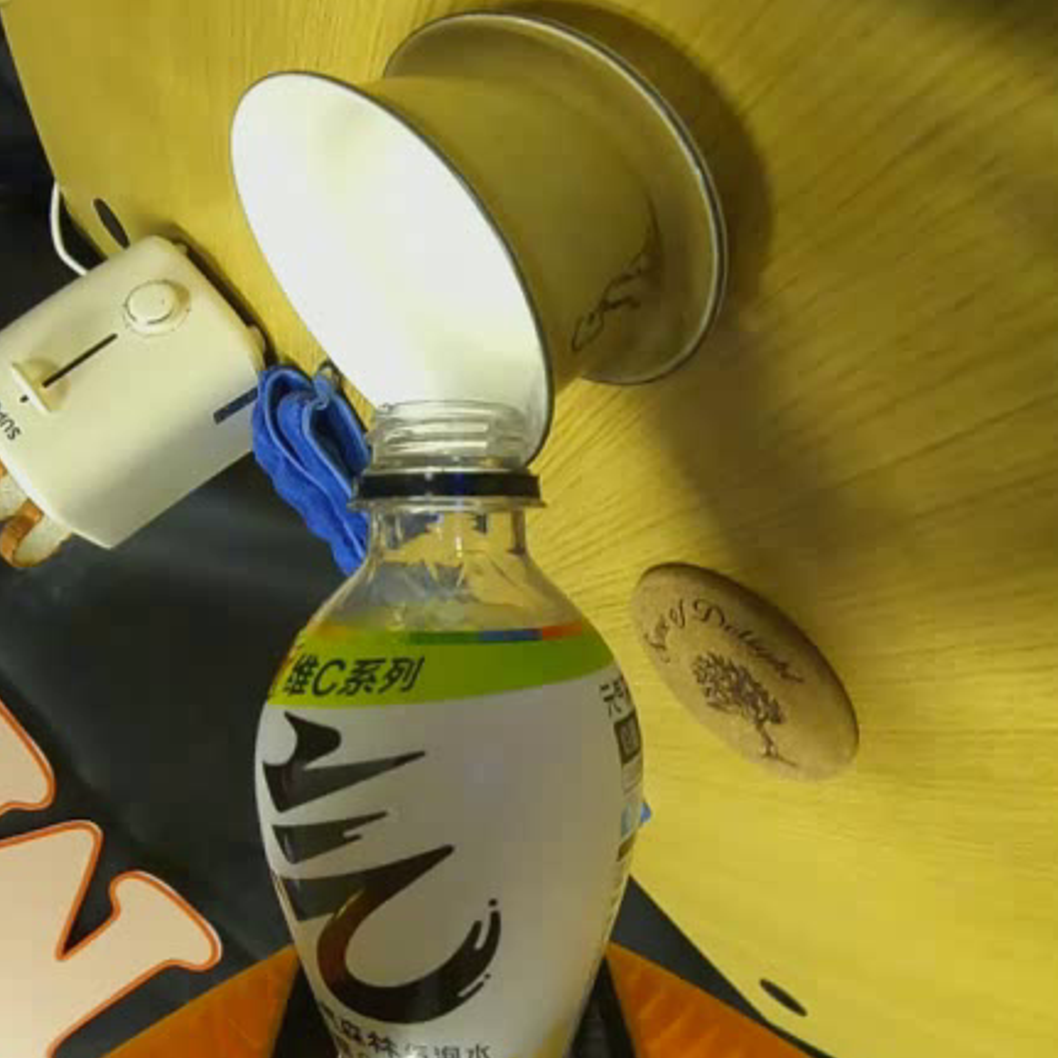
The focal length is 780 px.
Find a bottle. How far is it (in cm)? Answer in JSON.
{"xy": [447, 727], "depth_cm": 9.0}
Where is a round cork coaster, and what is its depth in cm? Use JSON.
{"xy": [742, 666], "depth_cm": 21.0}
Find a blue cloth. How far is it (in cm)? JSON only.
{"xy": [305, 420], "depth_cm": 37.2}
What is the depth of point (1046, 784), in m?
0.138
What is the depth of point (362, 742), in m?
0.091
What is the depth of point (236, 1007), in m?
0.104
